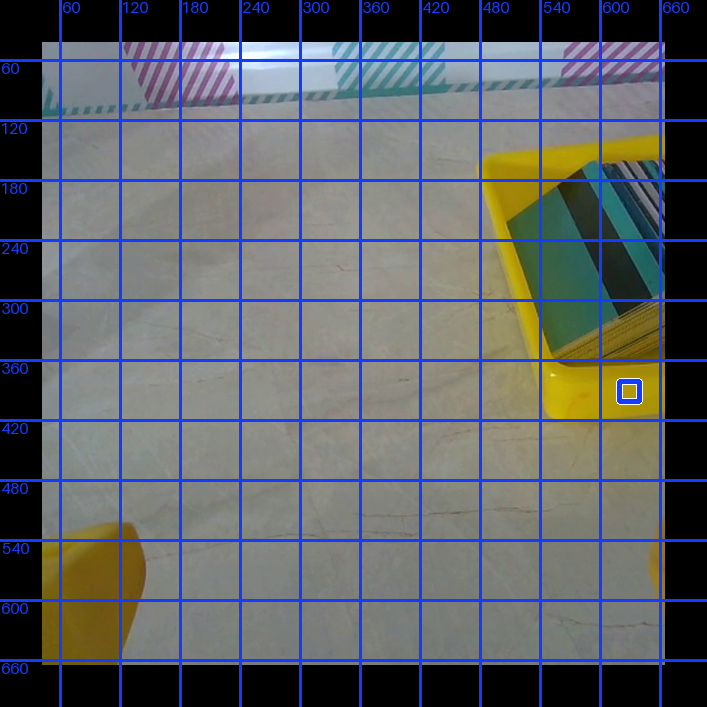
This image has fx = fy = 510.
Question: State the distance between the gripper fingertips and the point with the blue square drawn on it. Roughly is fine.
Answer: about 11 cm

